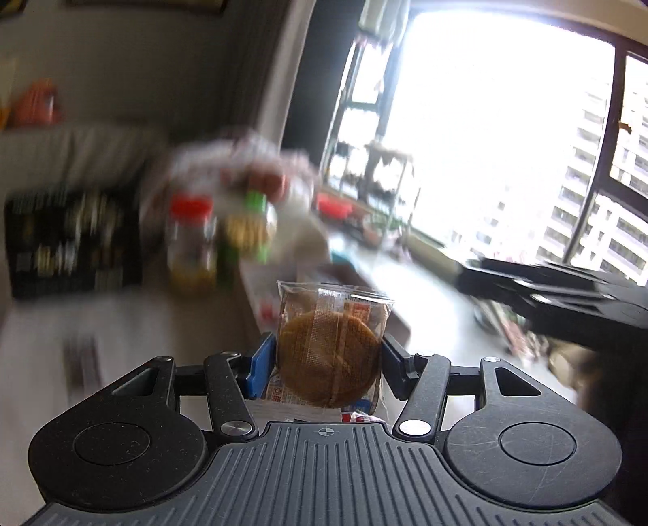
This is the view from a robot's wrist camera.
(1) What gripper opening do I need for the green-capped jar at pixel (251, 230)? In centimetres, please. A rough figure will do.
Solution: 8 centimetres
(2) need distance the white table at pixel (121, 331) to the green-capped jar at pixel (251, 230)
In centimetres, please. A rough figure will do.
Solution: 25 centimetres
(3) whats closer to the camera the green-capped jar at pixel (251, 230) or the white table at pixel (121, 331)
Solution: the white table
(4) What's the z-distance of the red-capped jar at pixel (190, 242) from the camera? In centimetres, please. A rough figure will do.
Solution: 41 centimetres
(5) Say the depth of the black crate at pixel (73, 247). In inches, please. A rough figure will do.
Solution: 13 inches
